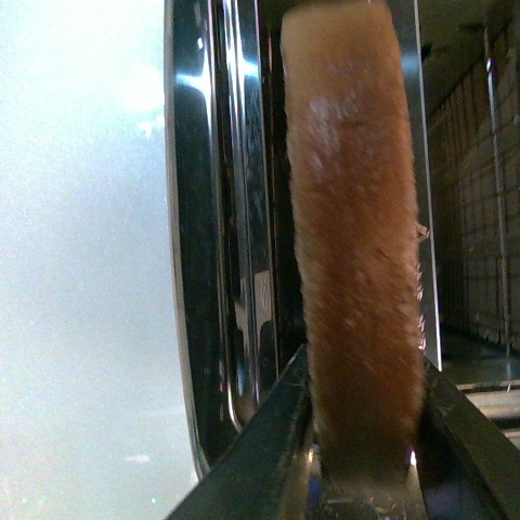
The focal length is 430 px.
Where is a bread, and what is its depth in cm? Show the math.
Location: (351, 239)
Edges: (296, 261), (418, 252)
Apparent size = √((418 - 296)² + (261 - 252)²) = 122 px
Real size ≈ 2.0 cm
Distance from the camera = focal length · real size / apparent size = 430 · 2.0 / 122 = 7.0 cm
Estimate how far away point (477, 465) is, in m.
0.065
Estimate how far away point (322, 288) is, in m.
0.071
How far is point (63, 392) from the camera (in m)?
0.314
